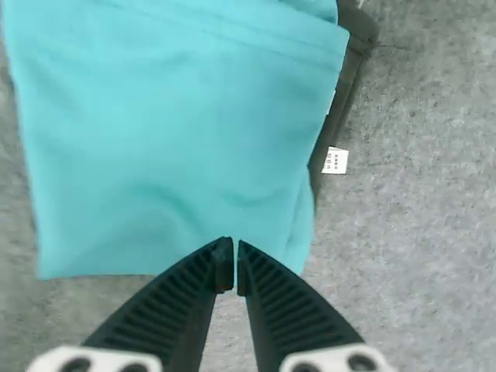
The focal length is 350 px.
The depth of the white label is 200 mm.
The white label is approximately 12 mm in width.
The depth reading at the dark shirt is 193 mm.
